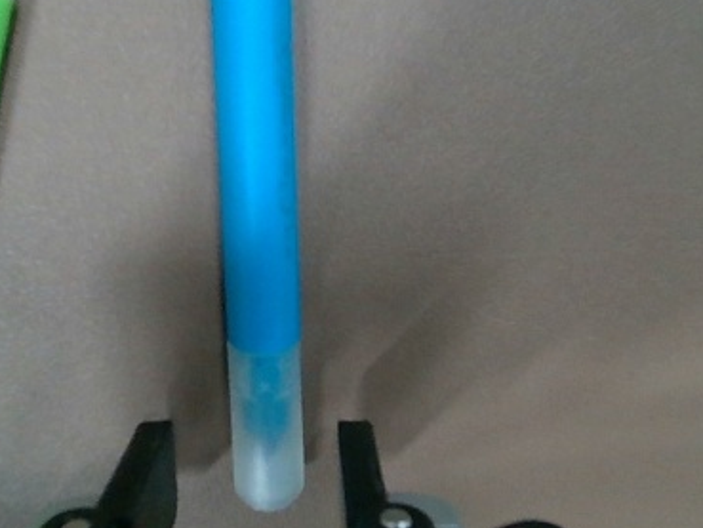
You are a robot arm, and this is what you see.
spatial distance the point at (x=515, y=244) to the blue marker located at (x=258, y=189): 0.06 meters
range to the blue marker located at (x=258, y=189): 0.14 meters
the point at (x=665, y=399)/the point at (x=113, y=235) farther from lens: The point at (x=665, y=399)
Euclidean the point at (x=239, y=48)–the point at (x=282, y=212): 0.03 meters
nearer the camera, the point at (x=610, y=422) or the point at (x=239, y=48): The point at (x=239, y=48)
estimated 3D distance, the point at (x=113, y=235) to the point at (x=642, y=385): 0.12 meters
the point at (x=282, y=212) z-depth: 0.14 meters
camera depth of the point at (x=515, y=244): 0.16 meters
